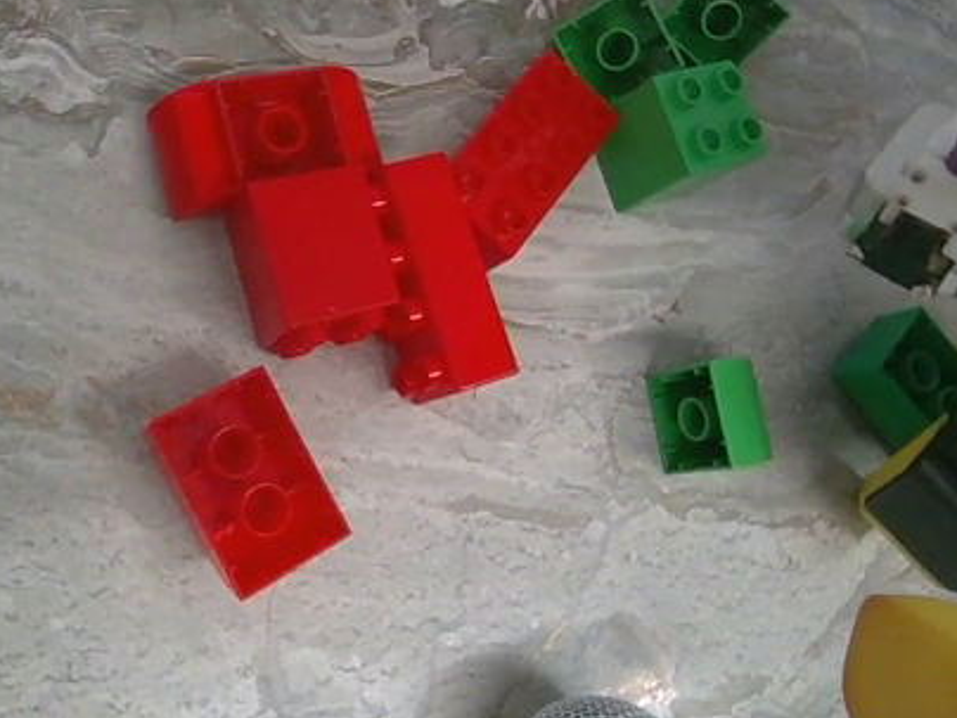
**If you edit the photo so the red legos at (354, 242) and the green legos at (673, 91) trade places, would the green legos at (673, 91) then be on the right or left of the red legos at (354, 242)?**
left

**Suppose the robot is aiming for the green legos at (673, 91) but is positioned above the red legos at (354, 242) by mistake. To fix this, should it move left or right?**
right

